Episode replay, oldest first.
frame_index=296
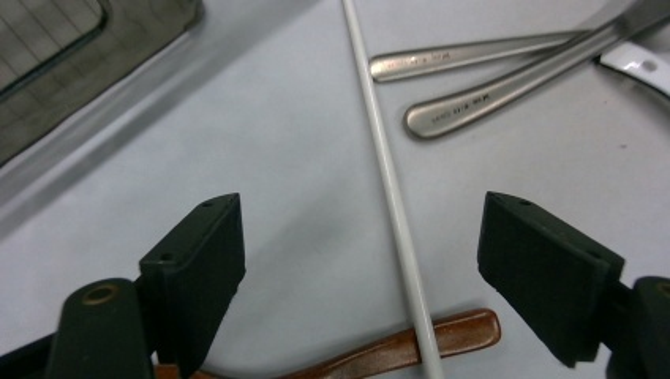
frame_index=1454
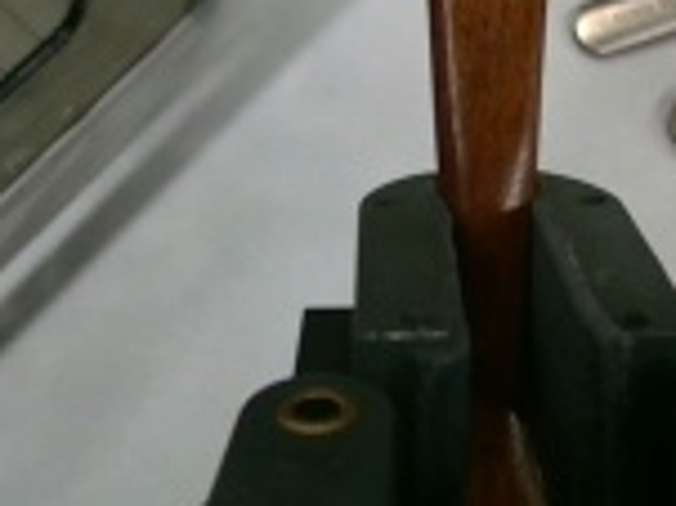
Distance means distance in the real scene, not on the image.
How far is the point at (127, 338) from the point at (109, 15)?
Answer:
Around 62 mm.
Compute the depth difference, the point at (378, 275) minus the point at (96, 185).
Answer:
Just about -117 mm.
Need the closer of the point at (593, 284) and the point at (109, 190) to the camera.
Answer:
Pretty sure it's the point at (593, 284).
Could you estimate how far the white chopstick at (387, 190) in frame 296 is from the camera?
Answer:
About 155 mm.
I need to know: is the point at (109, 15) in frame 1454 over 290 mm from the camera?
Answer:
No
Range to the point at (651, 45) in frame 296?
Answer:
It's roughly 171 mm from the lens.
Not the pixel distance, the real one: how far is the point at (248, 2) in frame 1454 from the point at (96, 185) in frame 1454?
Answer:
roughly 51 mm
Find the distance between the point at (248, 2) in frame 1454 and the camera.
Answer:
209 mm from the camera.
